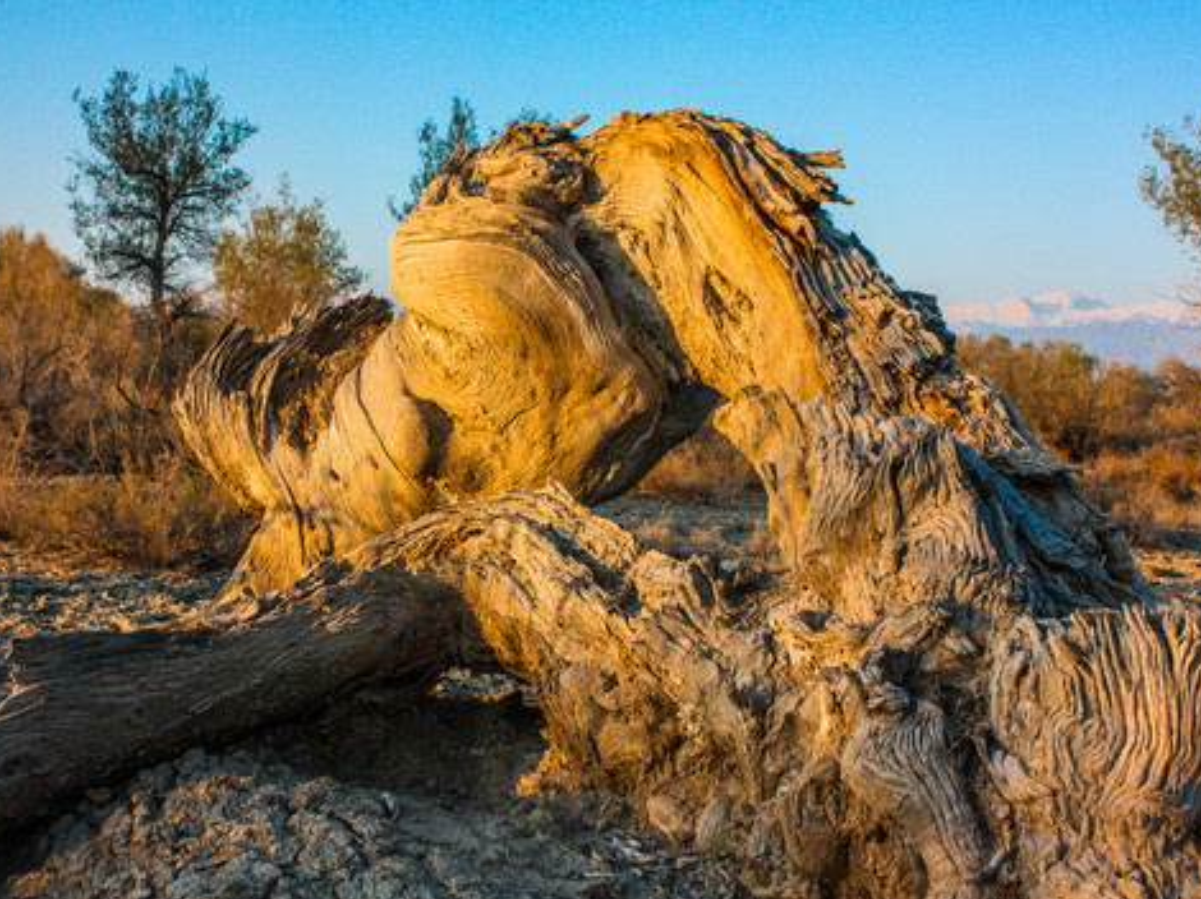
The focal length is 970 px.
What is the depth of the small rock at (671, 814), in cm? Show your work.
Edge pixels: (646, 799), (689, 832)
Real size ≈ 17.0 cm
Apparent size = √((689 - 646)² + (832 - 799)²) = 54 px
Distance from the camera = focal length · real size / apparent size = 970 · 17.0 / 54 = 305.4 cm
